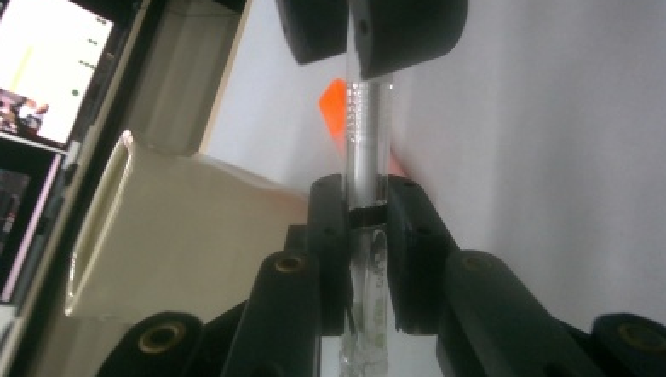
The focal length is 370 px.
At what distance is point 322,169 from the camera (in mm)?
237

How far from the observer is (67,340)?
1.187 metres

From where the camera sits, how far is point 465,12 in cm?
6.4

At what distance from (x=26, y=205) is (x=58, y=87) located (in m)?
0.513

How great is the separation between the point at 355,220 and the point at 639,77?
10.4cm

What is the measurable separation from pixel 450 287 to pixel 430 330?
0.016 metres

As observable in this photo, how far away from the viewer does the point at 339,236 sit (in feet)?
0.260

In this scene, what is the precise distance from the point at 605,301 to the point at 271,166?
0.757 feet

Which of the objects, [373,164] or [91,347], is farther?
[91,347]

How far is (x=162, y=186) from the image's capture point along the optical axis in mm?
154

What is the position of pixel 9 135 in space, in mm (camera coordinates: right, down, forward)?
(-1275, -208, 1423)

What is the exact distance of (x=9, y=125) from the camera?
1420mm

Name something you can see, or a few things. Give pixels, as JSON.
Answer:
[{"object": "clear pen", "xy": [367, 132]}]

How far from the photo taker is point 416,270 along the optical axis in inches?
3.01

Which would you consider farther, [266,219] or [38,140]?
[38,140]

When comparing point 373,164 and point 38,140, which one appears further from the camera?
point 38,140

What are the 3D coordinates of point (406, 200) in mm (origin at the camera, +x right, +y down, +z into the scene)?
(18, 3, 91)

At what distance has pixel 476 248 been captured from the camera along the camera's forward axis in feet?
0.468
